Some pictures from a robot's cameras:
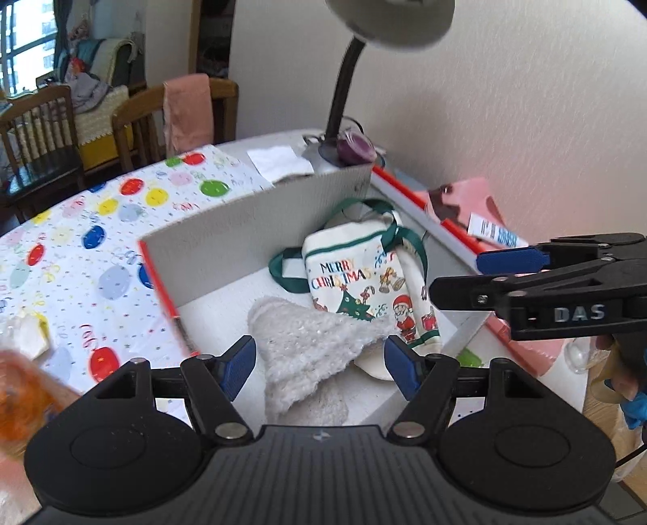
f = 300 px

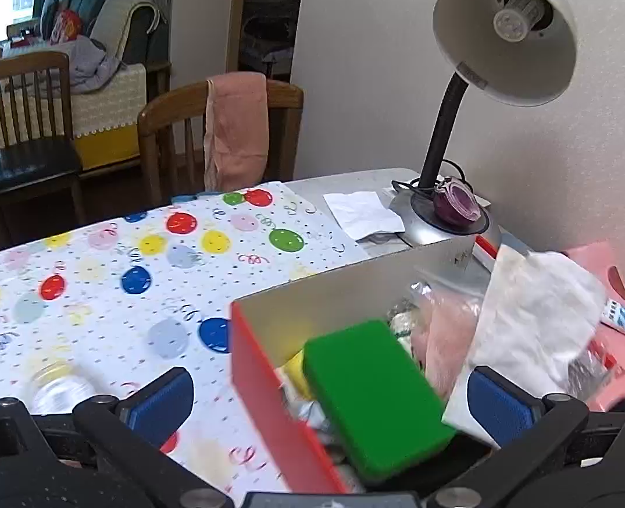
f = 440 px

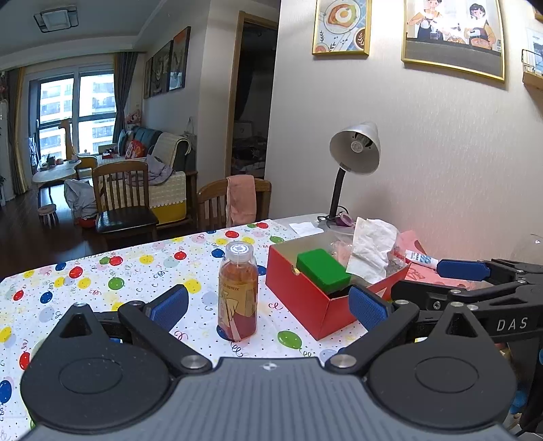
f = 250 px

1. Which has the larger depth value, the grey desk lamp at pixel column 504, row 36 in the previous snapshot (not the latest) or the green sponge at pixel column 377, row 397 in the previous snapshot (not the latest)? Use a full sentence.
Out of the grey desk lamp at pixel column 504, row 36 in the previous snapshot (not the latest) and the green sponge at pixel column 377, row 397 in the previous snapshot (not the latest), the one further from the camera is the grey desk lamp.
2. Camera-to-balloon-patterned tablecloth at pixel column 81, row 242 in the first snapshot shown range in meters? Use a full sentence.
The distance from the camera to the balloon-patterned tablecloth at pixel column 81, row 242 in the first snapshot shown is 0.32 m.
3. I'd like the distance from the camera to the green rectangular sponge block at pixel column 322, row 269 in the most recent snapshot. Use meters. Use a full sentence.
From where the picture was taken, the green rectangular sponge block at pixel column 322, row 269 in the most recent snapshot is about 0.48 m away.
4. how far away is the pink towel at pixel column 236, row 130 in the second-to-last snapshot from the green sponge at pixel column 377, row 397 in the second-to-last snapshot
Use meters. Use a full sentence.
The pink towel at pixel column 236, row 130 in the second-to-last snapshot lies at a distance from the green sponge at pixel column 377, row 397 in the second-to-last snapshot of about 0.90 m.
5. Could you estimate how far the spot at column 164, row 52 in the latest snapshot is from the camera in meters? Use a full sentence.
The camera is separated from the spot at column 164, row 52 in the latest snapshot by 2.46 m.
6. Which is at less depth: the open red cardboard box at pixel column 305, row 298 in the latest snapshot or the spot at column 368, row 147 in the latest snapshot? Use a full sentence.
Comparing how far the open red cardboard box at pixel column 305, row 298 in the latest snapshot and the spot at column 368, row 147 in the latest snapshot are from the camera, the nearer is the open red cardboard box at pixel column 305, row 298 in the latest snapshot.
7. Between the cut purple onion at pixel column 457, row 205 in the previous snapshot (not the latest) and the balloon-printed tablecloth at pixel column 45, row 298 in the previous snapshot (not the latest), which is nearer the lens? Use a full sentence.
Of the balloon-printed tablecloth at pixel column 45, row 298 in the previous snapshot (not the latest) and the cut purple onion at pixel column 457, row 205 in the previous snapshot (not the latest), the lower depth value goes to the balloon-printed tablecloth.
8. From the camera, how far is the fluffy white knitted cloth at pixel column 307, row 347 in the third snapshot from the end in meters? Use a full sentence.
The z-distance from the camera to the fluffy white knitted cloth at pixel column 307, row 347 in the third snapshot from the end is 0.21 m.
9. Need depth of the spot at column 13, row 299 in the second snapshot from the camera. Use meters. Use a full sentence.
Seen from the camera, the spot at column 13, row 299 in the second snapshot lies at a depth of 0.42 m.
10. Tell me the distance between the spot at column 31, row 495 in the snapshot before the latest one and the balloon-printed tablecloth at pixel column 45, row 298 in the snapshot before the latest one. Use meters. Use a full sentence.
From the spot at column 31, row 495 in the snapshot before the latest one to the balloon-printed tablecloth at pixel column 45, row 298 in the snapshot before the latest one it is 0.46 m.
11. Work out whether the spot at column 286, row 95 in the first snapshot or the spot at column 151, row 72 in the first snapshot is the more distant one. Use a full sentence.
Of the spot at column 286, row 95 in the first snapshot and the spot at column 151, row 72 in the first snapshot, the more remote from the camera is the spot at column 151, row 72 in the first snapshot.
